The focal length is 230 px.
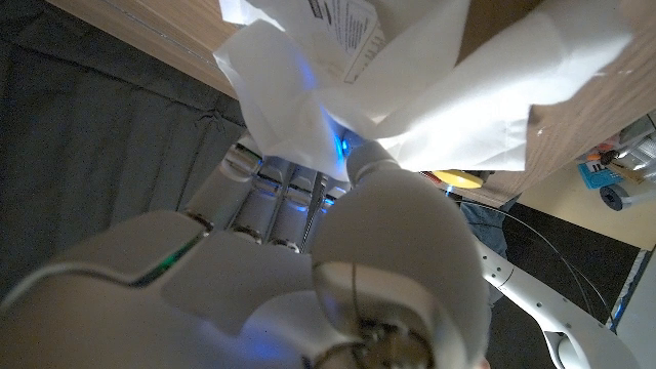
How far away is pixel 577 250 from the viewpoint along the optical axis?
1535 millimetres

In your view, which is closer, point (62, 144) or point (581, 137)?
point (581, 137)

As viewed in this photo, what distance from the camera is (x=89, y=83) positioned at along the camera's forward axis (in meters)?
0.52

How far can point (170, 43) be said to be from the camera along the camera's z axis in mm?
352

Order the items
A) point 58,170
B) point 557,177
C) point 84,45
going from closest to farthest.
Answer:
point 84,45
point 58,170
point 557,177

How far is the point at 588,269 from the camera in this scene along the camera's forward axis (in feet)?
4.92

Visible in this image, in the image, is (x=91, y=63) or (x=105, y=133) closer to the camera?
(x=91, y=63)

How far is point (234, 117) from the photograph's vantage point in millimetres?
801

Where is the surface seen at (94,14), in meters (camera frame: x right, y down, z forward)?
(-0.356, -0.252, 0.354)

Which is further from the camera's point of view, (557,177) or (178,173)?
(557,177)

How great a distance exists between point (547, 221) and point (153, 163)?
91.39 inches

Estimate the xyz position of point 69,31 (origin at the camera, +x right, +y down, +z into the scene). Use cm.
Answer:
(-52.3, -30.2, 46.8)

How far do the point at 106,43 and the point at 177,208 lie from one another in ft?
1.55

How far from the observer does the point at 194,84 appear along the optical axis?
66.7 cm

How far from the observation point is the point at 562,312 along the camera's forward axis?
0.47m

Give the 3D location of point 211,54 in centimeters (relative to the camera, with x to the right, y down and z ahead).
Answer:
(-15.9, -17.8, 32.4)

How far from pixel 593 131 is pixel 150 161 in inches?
34.56

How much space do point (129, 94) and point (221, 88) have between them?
227 mm

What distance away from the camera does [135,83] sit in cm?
57.5

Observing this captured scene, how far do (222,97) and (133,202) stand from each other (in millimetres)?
406

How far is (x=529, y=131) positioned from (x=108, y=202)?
36.18 inches

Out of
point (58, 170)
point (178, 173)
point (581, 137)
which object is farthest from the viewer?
point (178, 173)

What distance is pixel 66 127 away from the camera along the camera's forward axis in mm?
529
